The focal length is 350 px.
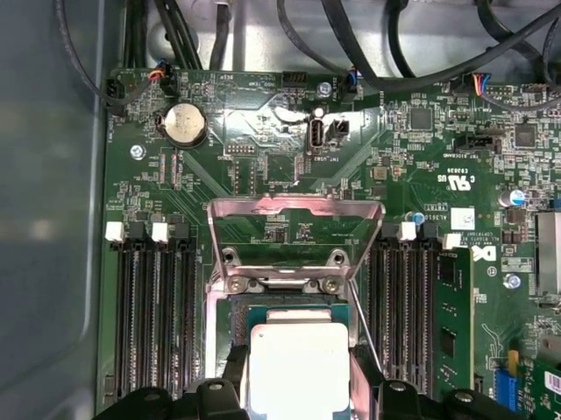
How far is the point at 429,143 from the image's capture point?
184 millimetres

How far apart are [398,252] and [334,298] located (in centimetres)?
4.0

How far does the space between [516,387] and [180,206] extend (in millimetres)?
189

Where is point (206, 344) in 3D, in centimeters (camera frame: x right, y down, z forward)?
(-3.6, 6.4, 17.2)

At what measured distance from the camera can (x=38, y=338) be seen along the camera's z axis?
12.8 centimetres

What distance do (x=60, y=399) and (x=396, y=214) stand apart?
0.577ft

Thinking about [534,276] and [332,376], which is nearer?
[332,376]

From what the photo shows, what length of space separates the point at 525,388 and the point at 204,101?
0.211 meters

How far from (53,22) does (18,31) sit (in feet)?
0.075

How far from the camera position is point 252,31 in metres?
0.197

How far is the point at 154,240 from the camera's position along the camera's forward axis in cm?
15.9

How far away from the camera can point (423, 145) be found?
0.604 feet

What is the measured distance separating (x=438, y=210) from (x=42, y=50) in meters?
0.191

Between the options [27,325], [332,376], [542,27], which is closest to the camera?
[27,325]

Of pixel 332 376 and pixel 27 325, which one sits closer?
pixel 27 325

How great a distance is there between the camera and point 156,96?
178 mm

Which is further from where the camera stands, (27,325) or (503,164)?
(503,164)

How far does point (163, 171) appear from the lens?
17.6 cm

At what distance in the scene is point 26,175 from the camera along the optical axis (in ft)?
0.397

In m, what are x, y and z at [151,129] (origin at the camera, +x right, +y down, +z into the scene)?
(-0.065, -0.044, 0.177)

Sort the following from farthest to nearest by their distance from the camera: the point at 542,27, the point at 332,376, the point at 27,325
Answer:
the point at 542,27, the point at 332,376, the point at 27,325

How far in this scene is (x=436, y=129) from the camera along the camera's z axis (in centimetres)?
18.5

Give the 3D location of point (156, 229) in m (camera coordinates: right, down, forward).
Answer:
(-0.056, 0.007, 0.158)
